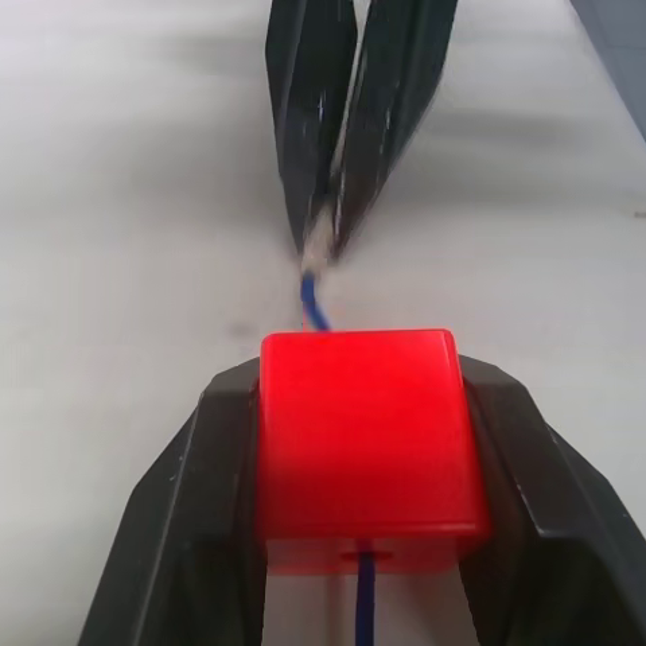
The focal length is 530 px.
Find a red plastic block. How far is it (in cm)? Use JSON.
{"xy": [370, 467], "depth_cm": 6.8}
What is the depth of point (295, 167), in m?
0.109
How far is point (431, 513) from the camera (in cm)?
6.5
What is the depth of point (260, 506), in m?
0.067
